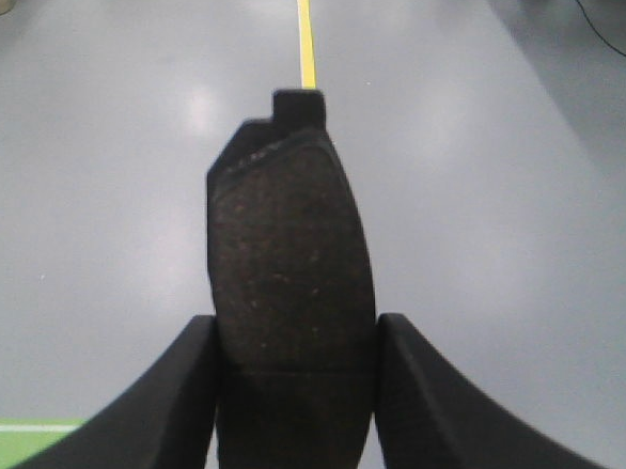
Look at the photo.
| the point at (417, 187) distance to camera | 1.70 meters |
| estimated depth of the point at (530, 22) | 2.68 meters |
| the point at (483, 31) to the point at (552, 374) depth separation | 1.30 meters |
| farther from viewpoint the point at (512, 15) vs the point at (307, 249) | the point at (512, 15) |
